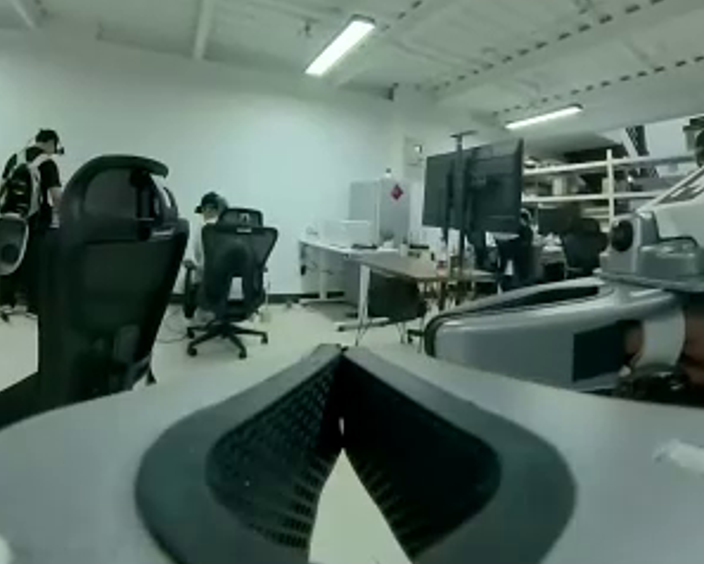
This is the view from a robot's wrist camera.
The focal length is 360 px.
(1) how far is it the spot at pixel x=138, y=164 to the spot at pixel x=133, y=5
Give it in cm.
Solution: about 323.2cm
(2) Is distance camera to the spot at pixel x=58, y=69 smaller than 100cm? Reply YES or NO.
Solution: NO
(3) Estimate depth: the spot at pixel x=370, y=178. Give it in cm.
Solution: about 443.6cm
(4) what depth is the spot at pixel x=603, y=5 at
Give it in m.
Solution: about 2.092m
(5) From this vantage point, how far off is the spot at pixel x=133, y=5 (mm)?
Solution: about 2321mm
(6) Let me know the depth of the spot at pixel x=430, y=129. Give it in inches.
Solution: about 181.2in
